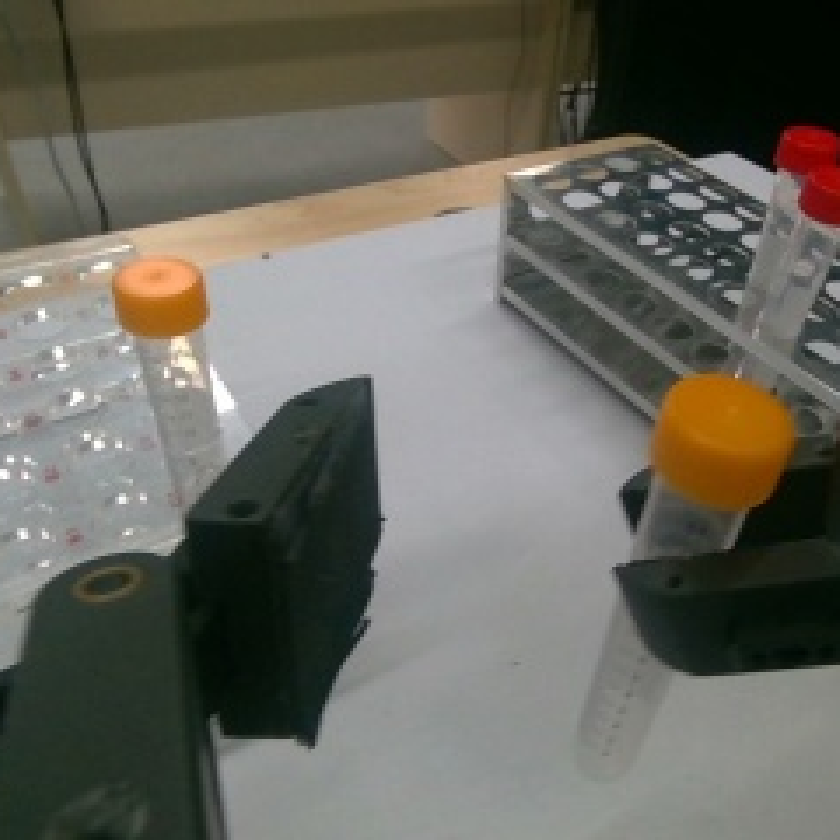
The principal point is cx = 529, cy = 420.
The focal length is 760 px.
Provide the 3D position vector of the orange-capped tube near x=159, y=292 in the camera's frame, axes x right, y forward, z up, in m. (-0.087, 0.178, 0.030)
